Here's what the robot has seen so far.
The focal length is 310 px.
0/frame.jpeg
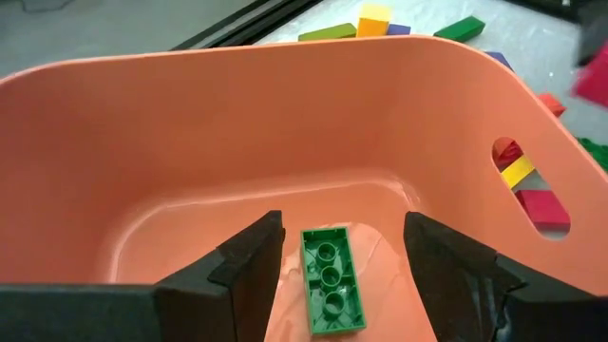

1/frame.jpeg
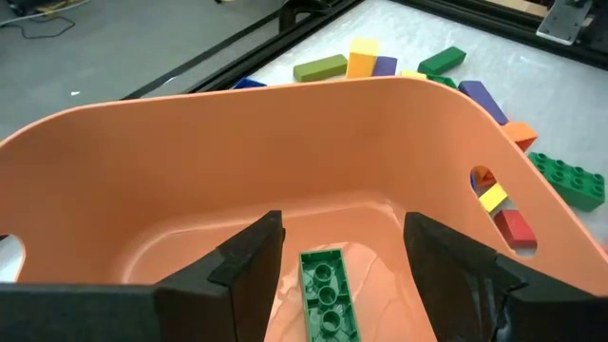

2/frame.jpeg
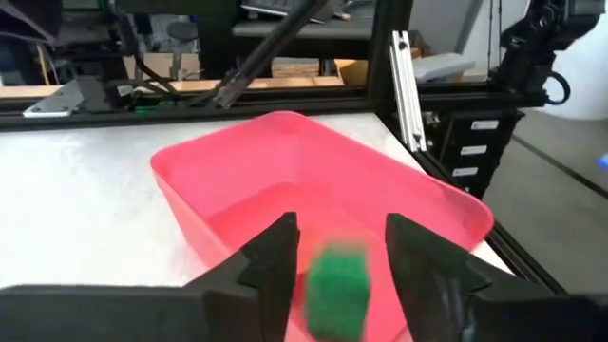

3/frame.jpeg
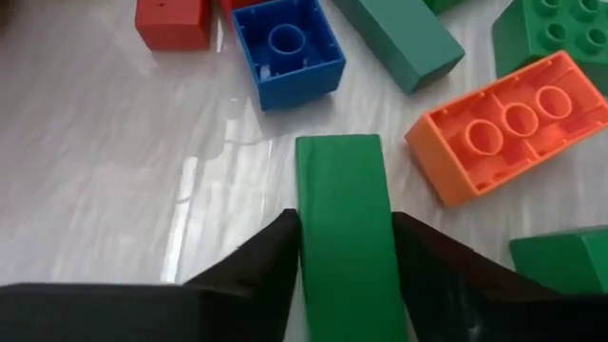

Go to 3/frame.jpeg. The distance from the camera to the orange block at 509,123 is 10.8 cm.
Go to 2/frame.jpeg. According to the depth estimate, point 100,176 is 29.8 cm from the camera.
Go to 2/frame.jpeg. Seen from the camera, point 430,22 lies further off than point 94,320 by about 102.9 cm.
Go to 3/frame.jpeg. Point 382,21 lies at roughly 12.2 cm from the camera.
